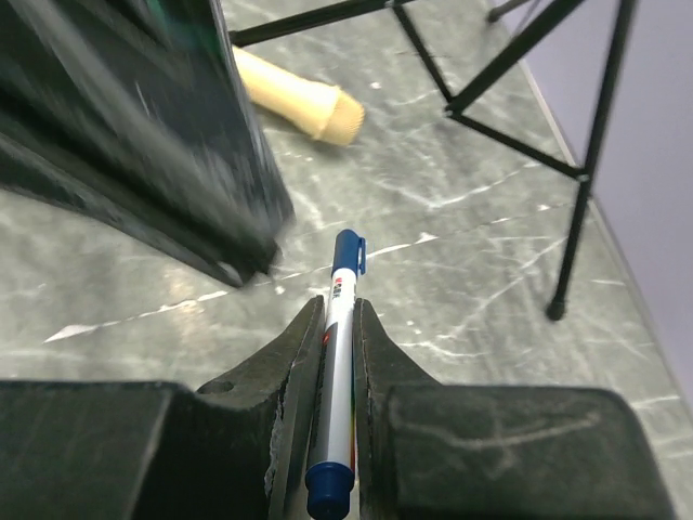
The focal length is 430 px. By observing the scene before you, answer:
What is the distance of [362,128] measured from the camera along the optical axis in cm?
43.0

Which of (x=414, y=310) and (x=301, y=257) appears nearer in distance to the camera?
(x=301, y=257)

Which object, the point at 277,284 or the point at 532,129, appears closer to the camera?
the point at 277,284

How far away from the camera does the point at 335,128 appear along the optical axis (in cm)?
37.0

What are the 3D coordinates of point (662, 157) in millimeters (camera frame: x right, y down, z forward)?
(378, -123, 517)

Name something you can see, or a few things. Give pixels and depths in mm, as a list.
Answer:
- marker [338, 369]: 113 mm
- tan cylinder [298, 98]: 360 mm

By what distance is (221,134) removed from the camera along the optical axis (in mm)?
74

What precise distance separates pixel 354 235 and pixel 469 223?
0.935 ft

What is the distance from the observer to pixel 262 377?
0.269 feet

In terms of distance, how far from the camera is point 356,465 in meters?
0.09

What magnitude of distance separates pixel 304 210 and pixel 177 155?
0.31m

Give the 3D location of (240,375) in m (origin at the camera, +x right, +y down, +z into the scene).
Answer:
(-0.022, 0.023, 0.084)

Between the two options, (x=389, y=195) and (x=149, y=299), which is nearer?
(x=149, y=299)

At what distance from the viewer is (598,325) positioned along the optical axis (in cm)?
49.8

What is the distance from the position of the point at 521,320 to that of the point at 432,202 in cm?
15.5

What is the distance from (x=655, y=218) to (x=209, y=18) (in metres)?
0.61

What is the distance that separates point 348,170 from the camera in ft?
1.33

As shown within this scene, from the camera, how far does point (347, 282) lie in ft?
0.53
